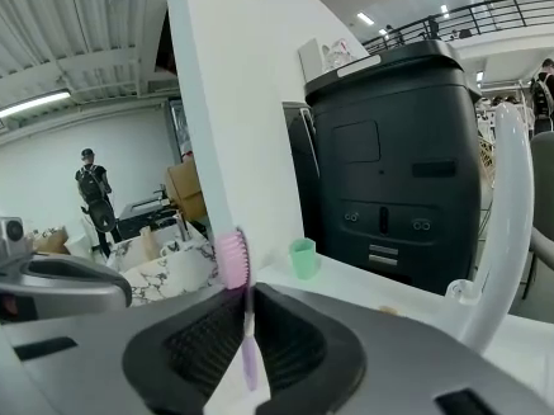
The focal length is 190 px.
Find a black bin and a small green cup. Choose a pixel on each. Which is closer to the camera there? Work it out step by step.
Black bin: at (394, 116), depth ≈ 43.2 cm
Small green cup: at (302, 248), depth ≈ 48.0 cm
Comparison: 43.2 < 48.0
Answer: black bin
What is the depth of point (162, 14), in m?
1.419
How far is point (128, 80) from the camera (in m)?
2.747
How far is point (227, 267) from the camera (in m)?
0.101
